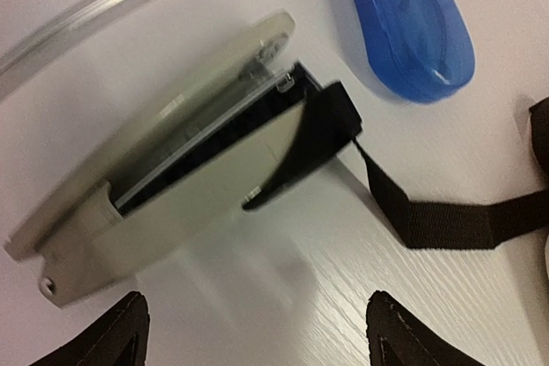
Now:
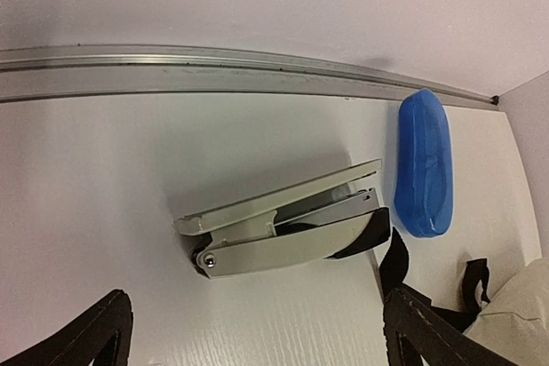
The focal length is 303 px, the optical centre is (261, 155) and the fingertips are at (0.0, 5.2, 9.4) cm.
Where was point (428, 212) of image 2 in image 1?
[427, 60]
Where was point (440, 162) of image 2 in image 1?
out of view
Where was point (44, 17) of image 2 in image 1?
out of view
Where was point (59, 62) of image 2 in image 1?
out of view
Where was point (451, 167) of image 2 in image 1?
out of view
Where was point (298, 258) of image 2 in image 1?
[179, 236]
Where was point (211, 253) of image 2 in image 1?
[47, 277]
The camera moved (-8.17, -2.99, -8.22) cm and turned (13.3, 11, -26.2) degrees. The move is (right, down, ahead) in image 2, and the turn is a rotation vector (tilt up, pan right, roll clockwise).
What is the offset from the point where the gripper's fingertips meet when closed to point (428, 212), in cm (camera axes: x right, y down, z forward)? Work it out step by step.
In image 1: (427, 60)
Lens distortion: too large to triangulate
Depth by eye ≈ 22.2 cm
Right of the camera ≈ 13.8 cm
Down from the camera ≈ 4.8 cm
From the fingertips = (right, down, depth) − fingertips = (13.8, 4.8, 22.2) − (0.0, 5.2, 9.4) = (13.8, -0.4, 12.8) cm
Between the fingers? no
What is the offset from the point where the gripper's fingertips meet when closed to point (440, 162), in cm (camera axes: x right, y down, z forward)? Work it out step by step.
In image 1: out of view, so can't triangulate
Depth by eye ≈ 25.1 cm
Right of the camera ≈ 16.8 cm
Down from the camera ≈ 0.6 cm
From the fingertips = (right, down, depth) − fingertips = (16.8, 0.6, 25.1) − (0.0, 5.2, 9.4) = (16.8, -4.6, 15.7) cm
Between the fingers? no
